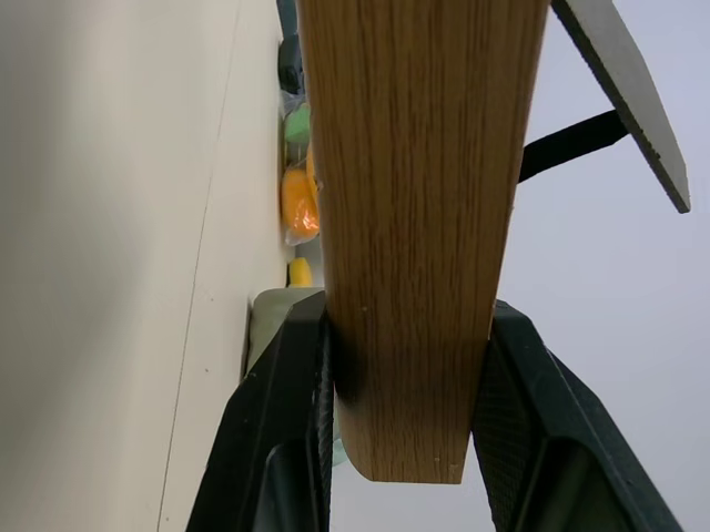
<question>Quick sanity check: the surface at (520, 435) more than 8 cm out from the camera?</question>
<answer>no</answer>
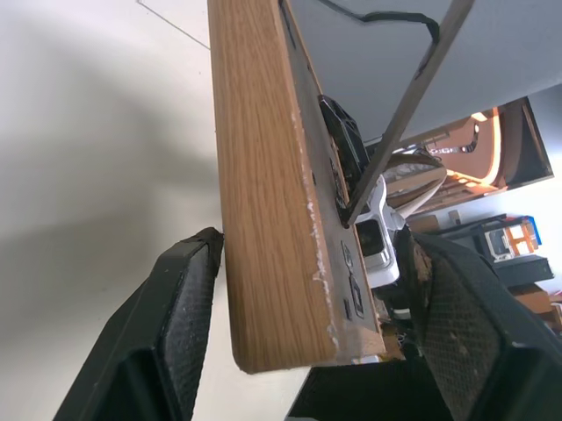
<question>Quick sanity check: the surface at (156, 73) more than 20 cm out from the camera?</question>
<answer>yes</answer>
